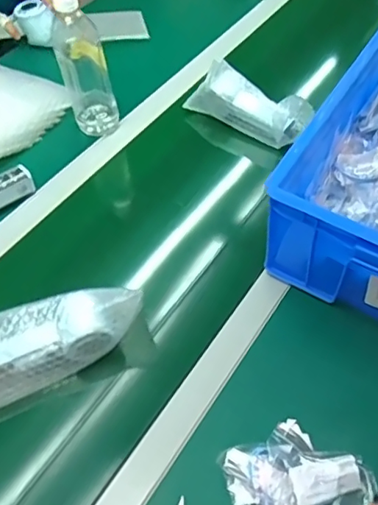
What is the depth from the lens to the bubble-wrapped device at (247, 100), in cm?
87.7
